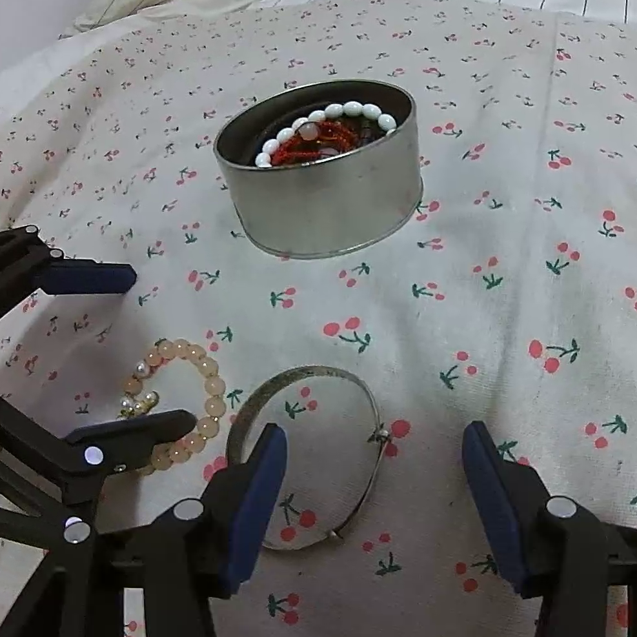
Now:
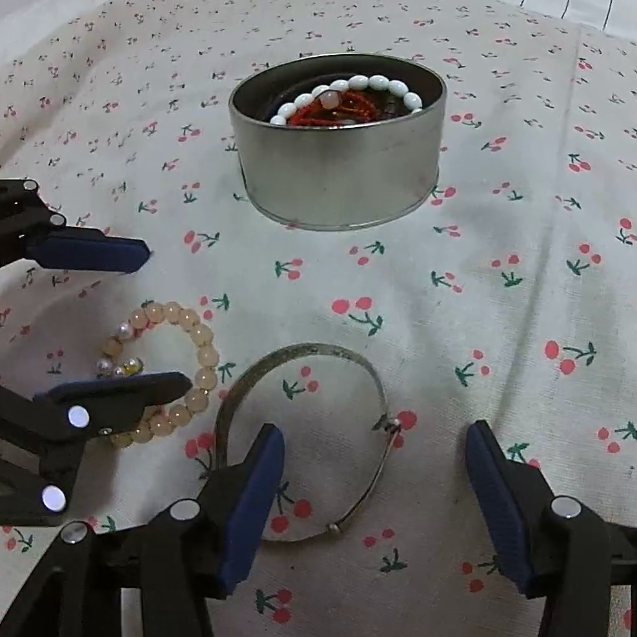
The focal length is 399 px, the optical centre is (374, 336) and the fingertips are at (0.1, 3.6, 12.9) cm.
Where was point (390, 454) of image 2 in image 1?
[382, 462]
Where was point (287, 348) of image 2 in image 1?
[286, 372]
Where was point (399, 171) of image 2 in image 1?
[381, 193]
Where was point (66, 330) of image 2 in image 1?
[89, 373]
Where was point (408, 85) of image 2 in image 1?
[381, 107]
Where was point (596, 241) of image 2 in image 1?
[576, 238]
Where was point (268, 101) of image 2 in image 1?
[253, 138]
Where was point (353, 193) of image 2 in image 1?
[338, 221]
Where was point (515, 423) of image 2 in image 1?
[502, 423]
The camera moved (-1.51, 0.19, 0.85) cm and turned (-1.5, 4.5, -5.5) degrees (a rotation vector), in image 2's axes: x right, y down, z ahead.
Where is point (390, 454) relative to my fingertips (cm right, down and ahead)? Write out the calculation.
In image 1: (382, 462)
Lens distortion: small
With the camera's turn undone = (382, 462) rotated by (1.5, -4.5, 5.5) degrees = (339, 450)
Disparity in x = 339 - 390 = -51 px
Pixels from centre = 339 - 374 = -35 px
Depth = (focal length × move right - pixels from centre × move ahead) / disparity = (399 × (-1.51) - (-35) × 0.85) / (-51) = (-602.49 - (-29.75)) / (-51) = -572.74 / (-51) = 11.2 cm
Right of the camera = (x - centre x) × depth / focal length = (390 - 374) × 11.2 / 399 = 0.4 cm
Down from the camera = (y - centre y) × depth / focal length = (454 - 336) × 11.2 / 399 = 3.3 cm
From the fingertips = (right, down, depth) - fingertips = (0.4, 3.3, 11.2) - (0.1, 3.6, 12.9) = (0.3, -0.3, -1.7) cm
If I closed now, would that point be between the fingertips? yes
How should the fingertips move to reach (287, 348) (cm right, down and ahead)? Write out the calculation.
In image 1: (286, 372)
Lens distortion: small
With the camera's turn undone = (286, 372) rotated by (1.5, -4.5, 5.5) degrees = (250, 352)
Disparity in x = 250 - 287 = -37 px
Pixels from centre = 250 - 374 = -124 px
Depth = (focal length × move right - pixels from centre × move ahead) / disparity = (399 × (-1.51) - (-124) × 0.85) / (-37) = (-602.49 - (-105.4)) / (-37) = -497.09 / (-37) = 13.4 cm
Right of the camera = (x - centre x) × depth / focal length = (287 - 374) × 13.4 / 399 = -2.9 cm
Down from the camera = (y - centre y) × depth / focal length = (348 - 336) × 13.4 / 399 = 0.4 cm
From the fingertips = (right, down, depth) - fingertips = (-2.9, 0.4, 13.4) - (0.1, 3.6, 12.9) = (-3.0, -3.2, 0.5) cm
If I closed now, would that point be between the fingertips? no
